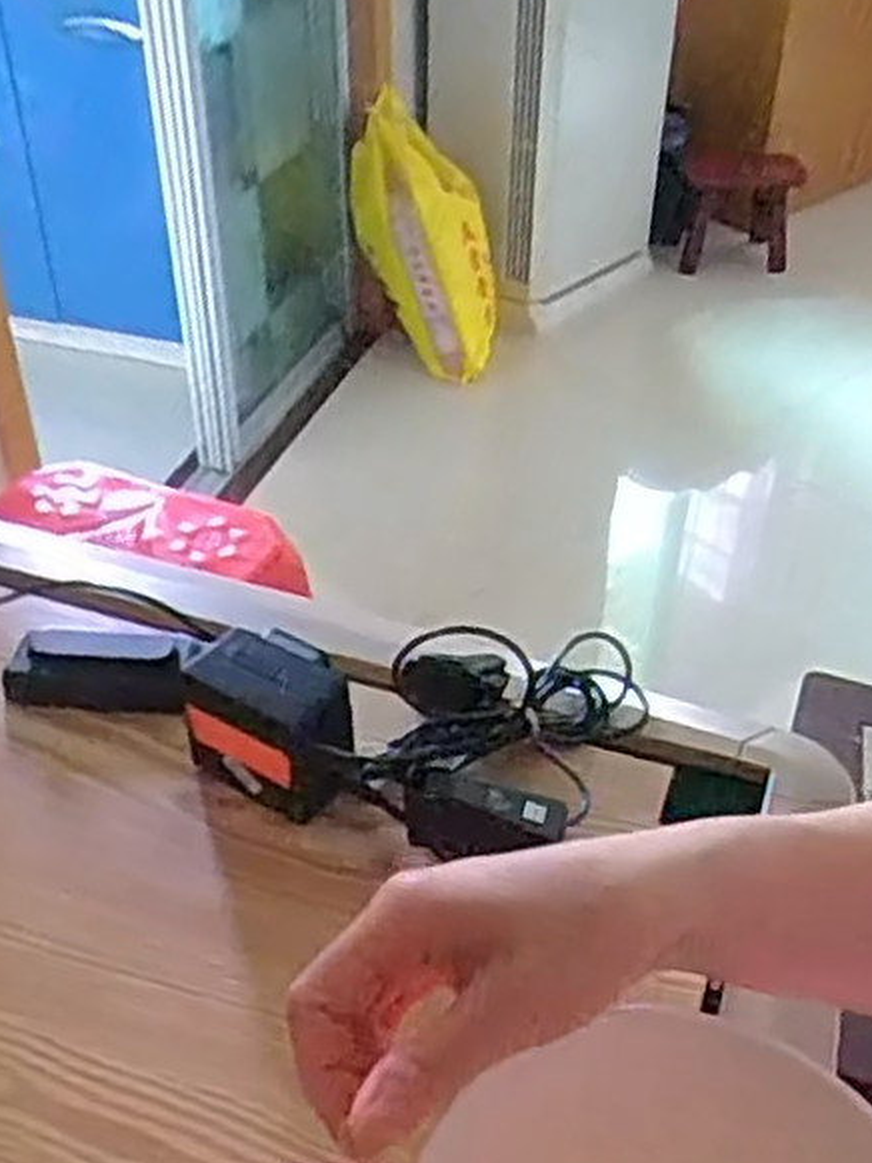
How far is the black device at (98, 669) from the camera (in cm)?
68.7
